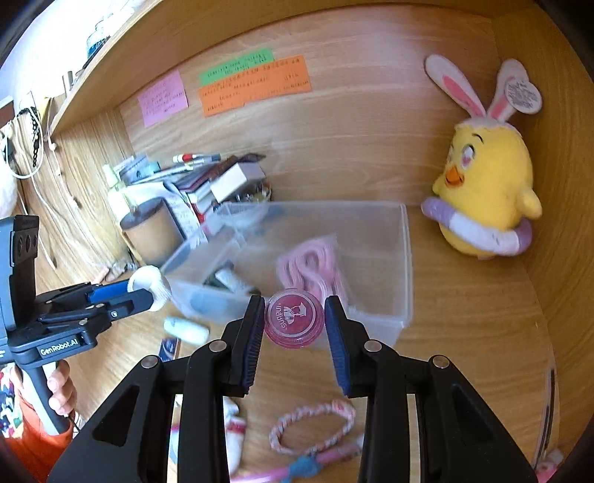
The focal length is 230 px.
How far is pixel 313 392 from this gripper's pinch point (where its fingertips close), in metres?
0.104

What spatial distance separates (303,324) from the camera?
0.121 metres

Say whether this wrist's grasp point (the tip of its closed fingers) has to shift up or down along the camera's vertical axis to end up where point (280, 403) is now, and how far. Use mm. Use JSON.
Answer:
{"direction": "down", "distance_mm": 102}

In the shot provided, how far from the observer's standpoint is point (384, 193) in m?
0.366

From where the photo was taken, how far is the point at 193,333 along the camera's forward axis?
0.237 meters

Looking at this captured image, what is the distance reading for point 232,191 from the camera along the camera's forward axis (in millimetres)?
364

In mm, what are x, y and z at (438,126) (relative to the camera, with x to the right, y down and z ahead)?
(222, -183, 263)

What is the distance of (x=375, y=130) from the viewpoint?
0.305 meters

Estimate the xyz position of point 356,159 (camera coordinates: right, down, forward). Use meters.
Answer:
(0.104, -0.142, 0.346)

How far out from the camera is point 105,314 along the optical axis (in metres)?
0.123

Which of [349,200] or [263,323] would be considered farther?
[349,200]

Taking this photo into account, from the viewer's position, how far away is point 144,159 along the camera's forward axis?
1.480ft

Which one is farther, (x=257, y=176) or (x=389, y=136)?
(x=257, y=176)

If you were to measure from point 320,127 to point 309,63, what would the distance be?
0.109 meters

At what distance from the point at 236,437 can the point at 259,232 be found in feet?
0.919

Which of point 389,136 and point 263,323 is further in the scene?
point 389,136

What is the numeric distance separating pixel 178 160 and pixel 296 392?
0.473 m

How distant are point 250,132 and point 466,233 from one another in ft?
1.195

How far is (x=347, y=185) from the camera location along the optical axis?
379mm

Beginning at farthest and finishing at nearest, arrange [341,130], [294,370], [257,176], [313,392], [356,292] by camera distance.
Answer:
[257,176] → [341,130] → [356,292] → [294,370] → [313,392]

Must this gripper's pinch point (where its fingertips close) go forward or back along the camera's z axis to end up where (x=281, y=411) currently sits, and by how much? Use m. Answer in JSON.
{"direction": "forward", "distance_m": 0.035}

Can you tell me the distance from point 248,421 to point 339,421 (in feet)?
0.263

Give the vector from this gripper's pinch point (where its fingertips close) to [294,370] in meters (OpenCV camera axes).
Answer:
(0.000, 0.080, 0.066)

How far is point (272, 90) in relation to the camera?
0.306m

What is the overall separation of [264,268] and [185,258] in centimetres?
11.0

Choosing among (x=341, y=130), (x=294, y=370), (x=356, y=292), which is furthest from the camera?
(x=341, y=130)

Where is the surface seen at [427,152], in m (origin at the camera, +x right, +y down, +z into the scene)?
(0.214, -0.150, 0.296)
